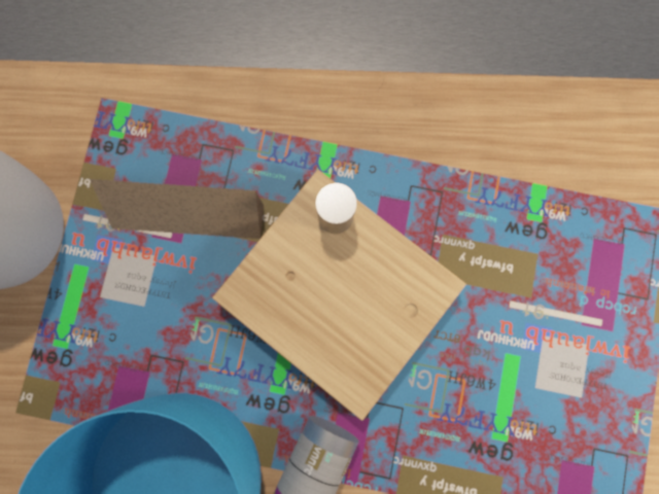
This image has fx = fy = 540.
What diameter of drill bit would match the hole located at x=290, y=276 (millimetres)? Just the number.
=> 10
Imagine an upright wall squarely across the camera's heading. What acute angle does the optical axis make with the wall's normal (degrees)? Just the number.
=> 83
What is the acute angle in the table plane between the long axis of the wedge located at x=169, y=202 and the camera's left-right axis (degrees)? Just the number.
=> 4
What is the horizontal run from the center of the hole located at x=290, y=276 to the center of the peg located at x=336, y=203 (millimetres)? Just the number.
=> 71
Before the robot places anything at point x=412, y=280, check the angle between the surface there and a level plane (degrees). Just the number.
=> 0
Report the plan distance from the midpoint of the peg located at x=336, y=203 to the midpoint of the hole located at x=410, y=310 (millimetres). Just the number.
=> 113
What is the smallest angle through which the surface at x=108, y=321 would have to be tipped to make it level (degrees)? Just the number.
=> 0
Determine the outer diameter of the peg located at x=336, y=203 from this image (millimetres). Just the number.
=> 34
